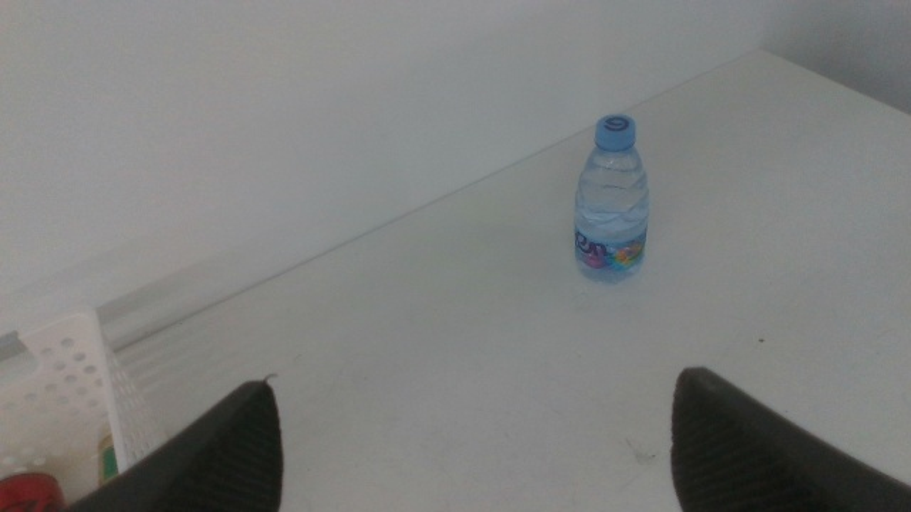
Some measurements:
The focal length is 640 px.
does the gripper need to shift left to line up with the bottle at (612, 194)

no

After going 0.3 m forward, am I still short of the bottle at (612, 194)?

yes

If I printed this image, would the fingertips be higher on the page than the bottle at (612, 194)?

no

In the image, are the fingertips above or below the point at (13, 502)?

above

